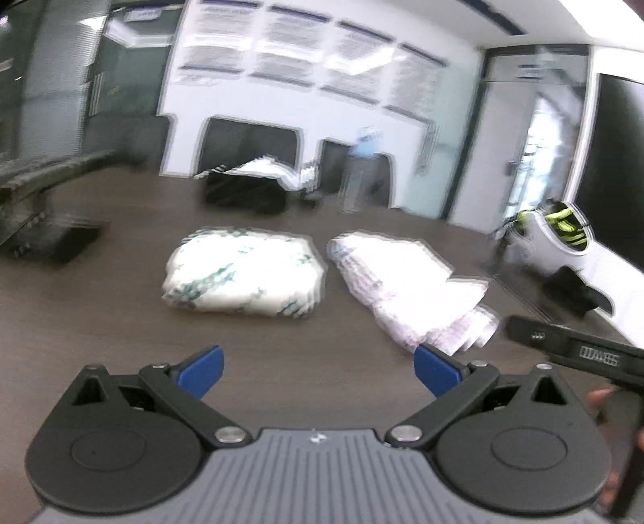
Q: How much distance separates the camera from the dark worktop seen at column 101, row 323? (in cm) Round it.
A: 25
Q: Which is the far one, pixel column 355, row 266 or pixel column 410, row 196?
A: pixel column 410, row 196
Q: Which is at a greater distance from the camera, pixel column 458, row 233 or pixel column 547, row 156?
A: pixel column 547, row 156
